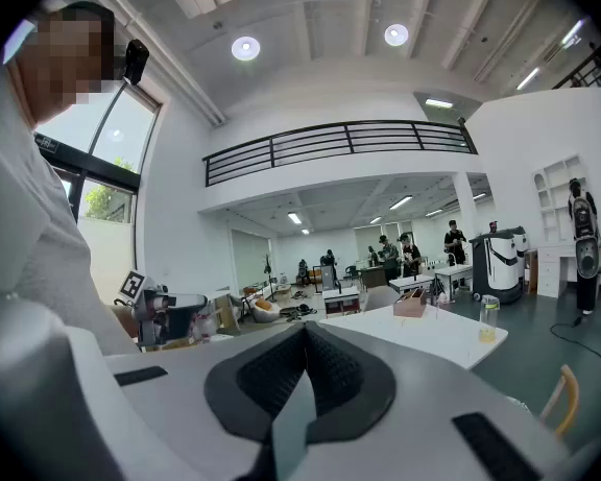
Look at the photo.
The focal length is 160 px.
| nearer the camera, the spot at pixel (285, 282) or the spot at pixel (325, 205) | the spot at pixel (325, 205) |
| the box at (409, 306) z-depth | 70 cm |
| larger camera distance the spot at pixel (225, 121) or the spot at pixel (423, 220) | the spot at pixel (423, 220) |
